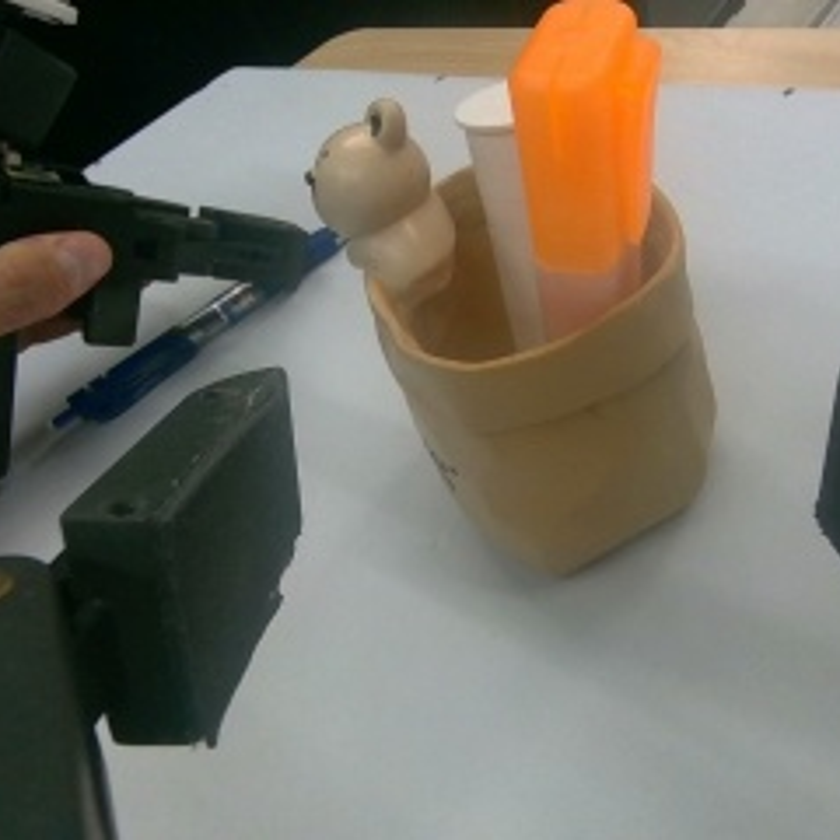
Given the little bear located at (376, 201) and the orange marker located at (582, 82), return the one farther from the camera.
little bear

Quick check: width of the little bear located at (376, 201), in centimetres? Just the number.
2

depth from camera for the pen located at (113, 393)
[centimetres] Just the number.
29

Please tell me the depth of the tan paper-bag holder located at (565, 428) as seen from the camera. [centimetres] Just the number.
15

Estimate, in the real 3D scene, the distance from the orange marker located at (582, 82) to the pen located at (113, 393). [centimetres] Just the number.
24

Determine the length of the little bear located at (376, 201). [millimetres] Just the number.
38

